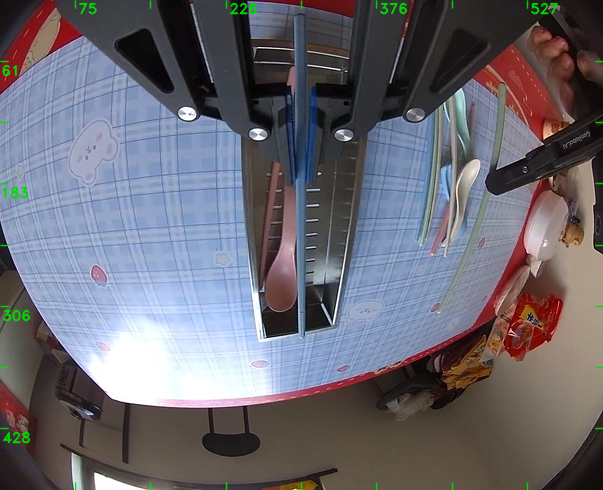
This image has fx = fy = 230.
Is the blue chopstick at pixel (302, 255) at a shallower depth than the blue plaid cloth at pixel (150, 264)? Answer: Yes.
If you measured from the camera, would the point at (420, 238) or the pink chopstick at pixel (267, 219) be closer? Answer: The pink chopstick at pixel (267, 219).
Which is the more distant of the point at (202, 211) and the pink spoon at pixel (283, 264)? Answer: The pink spoon at pixel (283, 264).
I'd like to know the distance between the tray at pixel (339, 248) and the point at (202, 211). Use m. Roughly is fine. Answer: 0.14 m.
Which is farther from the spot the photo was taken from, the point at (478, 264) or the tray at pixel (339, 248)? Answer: The point at (478, 264).
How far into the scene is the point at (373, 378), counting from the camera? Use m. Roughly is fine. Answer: 1.07 m.
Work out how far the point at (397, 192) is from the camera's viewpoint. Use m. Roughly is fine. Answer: 0.25 m.
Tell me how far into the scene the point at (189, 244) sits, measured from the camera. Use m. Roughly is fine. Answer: 0.21 m.
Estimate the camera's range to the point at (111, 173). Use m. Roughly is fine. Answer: 0.15 m.
